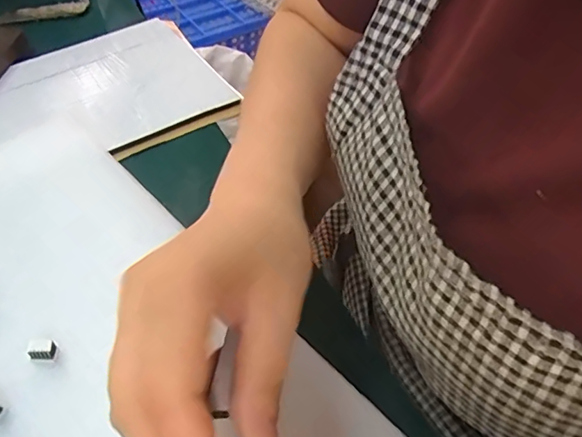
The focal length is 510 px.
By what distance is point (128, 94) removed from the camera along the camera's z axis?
1.305ft

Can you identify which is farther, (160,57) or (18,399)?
(160,57)

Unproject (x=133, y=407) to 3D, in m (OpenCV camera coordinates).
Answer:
(-0.053, 0.063, 0.164)

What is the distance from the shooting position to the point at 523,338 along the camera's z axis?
0.523 ft

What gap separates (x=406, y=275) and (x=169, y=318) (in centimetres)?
9.9

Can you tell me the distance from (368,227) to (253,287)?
7.5 cm

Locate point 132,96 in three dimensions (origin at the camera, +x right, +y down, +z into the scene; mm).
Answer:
(-127, -97, 396)

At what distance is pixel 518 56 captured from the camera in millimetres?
187

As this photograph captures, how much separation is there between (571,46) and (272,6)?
1092mm

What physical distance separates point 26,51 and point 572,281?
44.4cm

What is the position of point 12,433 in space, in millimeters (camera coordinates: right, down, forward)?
(-126, 98, 217)

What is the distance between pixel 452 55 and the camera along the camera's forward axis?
0.695 feet

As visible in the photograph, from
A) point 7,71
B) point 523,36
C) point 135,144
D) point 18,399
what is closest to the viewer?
point 523,36

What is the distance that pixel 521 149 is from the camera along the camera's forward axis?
186 millimetres

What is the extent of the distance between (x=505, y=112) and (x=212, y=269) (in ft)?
0.384

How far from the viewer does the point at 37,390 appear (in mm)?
231

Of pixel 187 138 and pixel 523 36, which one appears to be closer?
pixel 523 36

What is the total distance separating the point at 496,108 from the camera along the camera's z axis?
193 millimetres

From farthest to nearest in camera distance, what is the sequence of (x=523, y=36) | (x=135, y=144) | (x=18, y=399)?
(x=135, y=144), (x=18, y=399), (x=523, y=36)

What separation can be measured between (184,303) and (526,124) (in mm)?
131

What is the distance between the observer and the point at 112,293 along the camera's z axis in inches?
10.80

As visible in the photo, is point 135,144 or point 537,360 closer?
point 537,360

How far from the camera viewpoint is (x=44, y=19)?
47.6 cm
